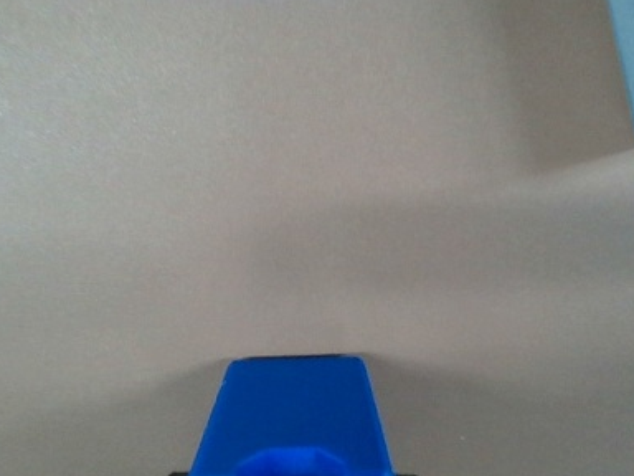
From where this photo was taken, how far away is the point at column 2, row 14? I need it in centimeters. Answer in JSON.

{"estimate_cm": 20.2}

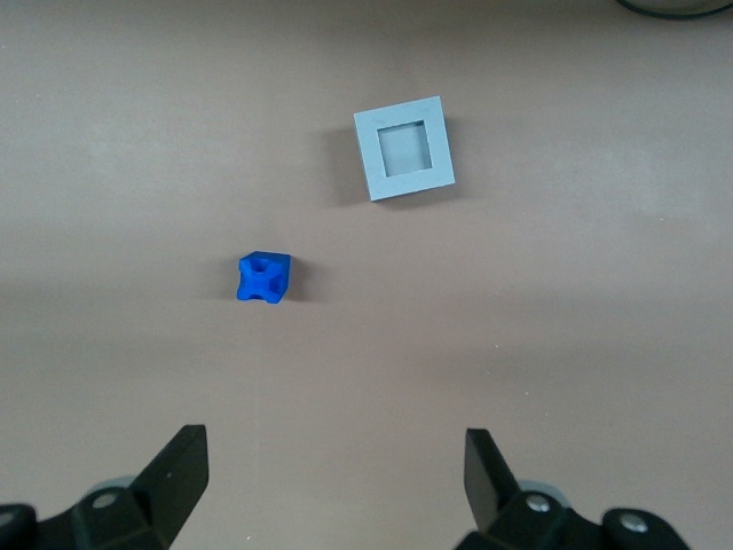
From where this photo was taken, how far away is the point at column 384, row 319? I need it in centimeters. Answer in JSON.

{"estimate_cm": 56.5}

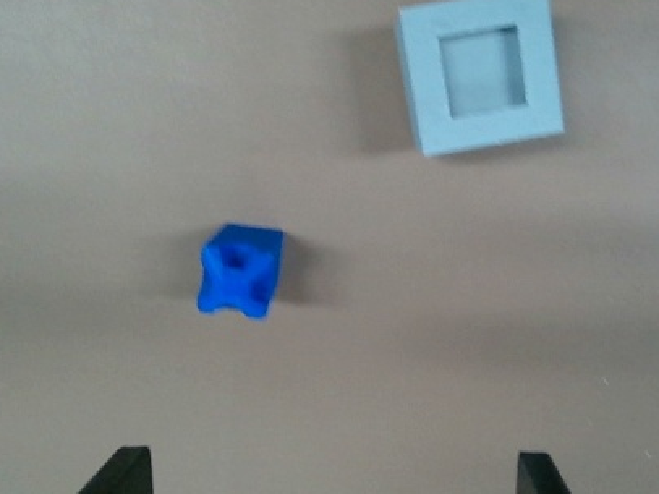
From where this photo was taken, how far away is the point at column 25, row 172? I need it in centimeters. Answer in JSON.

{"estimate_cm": 48.3}

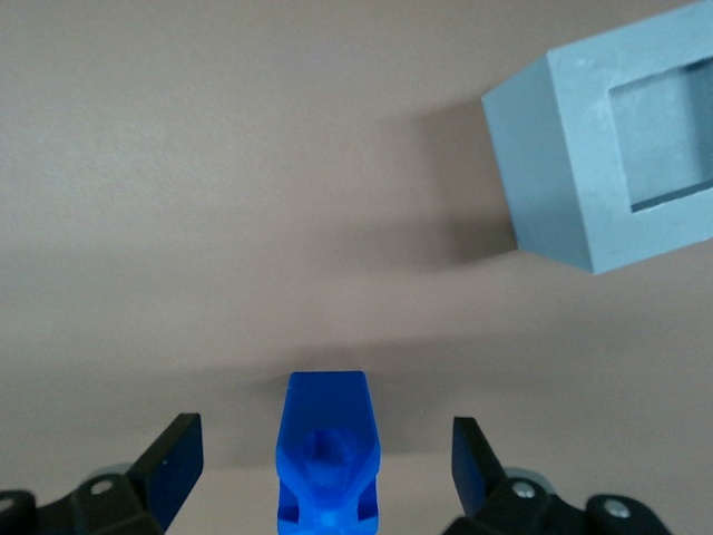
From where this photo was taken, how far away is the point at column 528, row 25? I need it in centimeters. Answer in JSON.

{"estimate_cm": 23.4}

